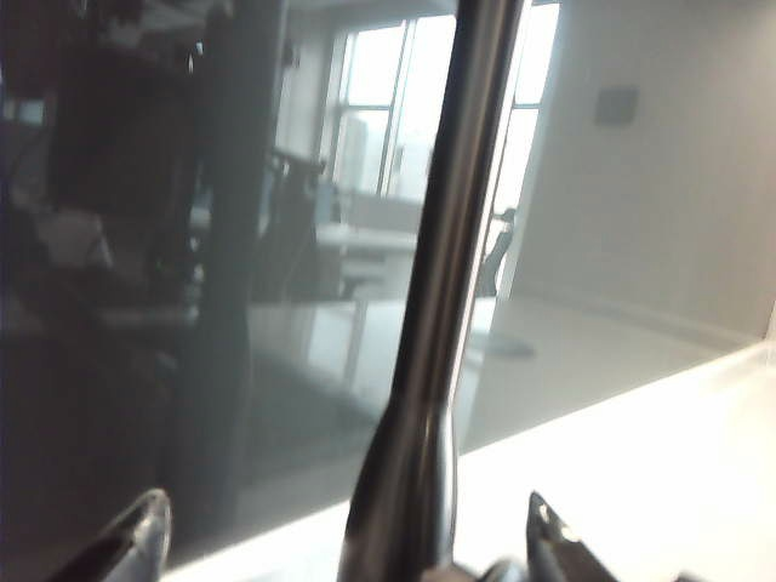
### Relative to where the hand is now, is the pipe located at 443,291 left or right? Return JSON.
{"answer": "right"}

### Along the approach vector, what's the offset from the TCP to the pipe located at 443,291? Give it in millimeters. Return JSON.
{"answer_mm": 99}

